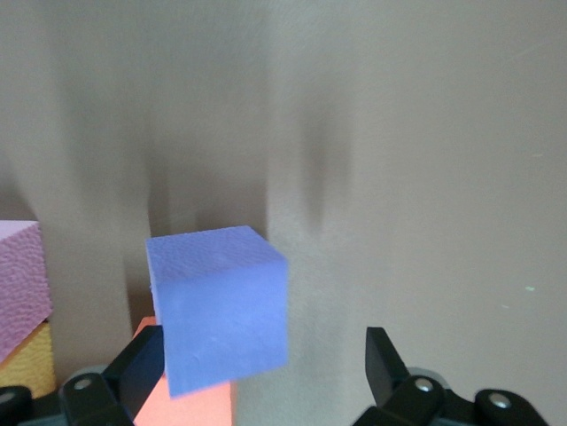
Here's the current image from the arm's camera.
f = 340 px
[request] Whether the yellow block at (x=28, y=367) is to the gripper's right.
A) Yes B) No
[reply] B)
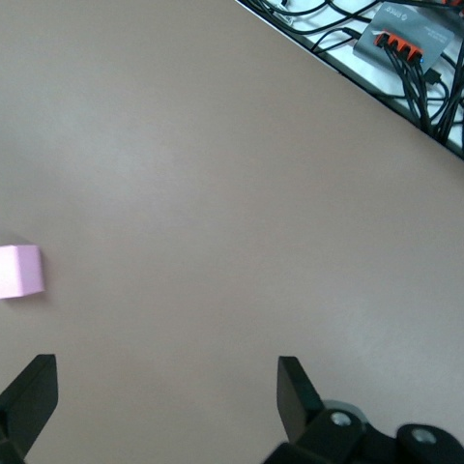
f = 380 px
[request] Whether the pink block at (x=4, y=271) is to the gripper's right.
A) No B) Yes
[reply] A)
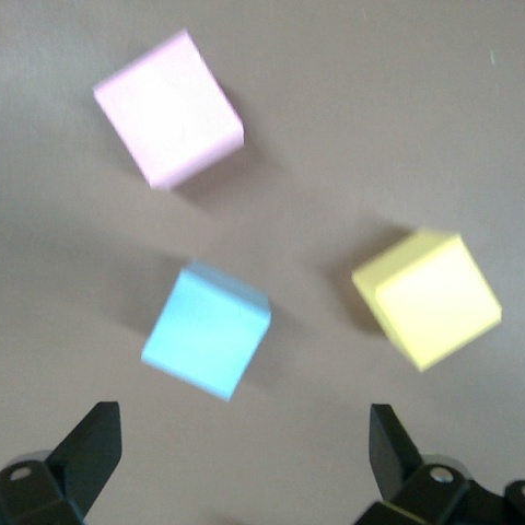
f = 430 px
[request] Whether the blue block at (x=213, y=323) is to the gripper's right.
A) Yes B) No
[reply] B)
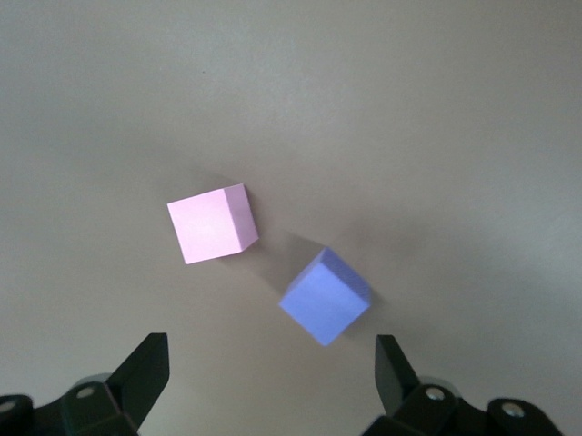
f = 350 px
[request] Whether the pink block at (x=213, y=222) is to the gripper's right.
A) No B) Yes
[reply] A)
